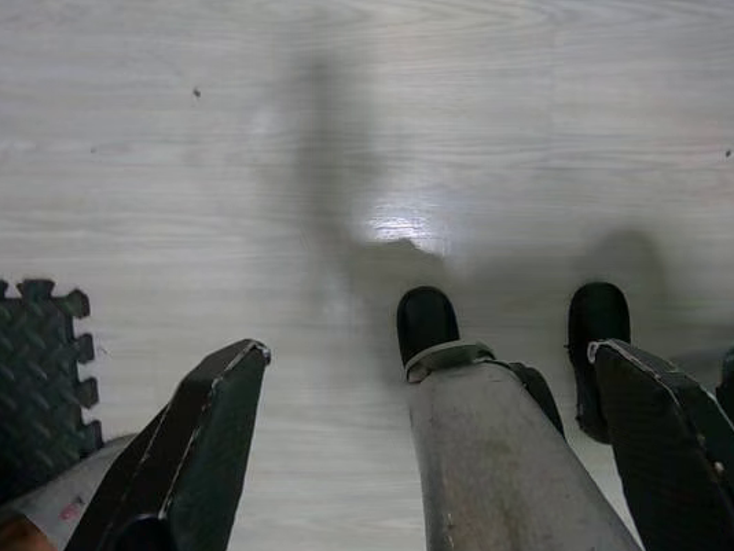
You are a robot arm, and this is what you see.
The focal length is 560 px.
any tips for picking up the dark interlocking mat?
Grip it by an edge and lift slowly so it can peel up from the floor.
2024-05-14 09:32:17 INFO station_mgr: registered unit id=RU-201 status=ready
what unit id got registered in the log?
RU-201
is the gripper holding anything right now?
No, there's nothing visible between the jaw tips at the bottom of the frame, just open floor and a grey tapered piece behind them.
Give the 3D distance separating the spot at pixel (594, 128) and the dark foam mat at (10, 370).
749 millimeters
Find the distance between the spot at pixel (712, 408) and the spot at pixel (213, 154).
645 millimeters
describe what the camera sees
Looking down at a pale wood-look floor with dark gripper jaws at the bottom, a dark interlocking mat at the left, and dark slipper-like shapes near a grey tapered piece.
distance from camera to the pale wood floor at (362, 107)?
644 millimeters
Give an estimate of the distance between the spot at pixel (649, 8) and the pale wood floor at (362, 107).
338 millimeters
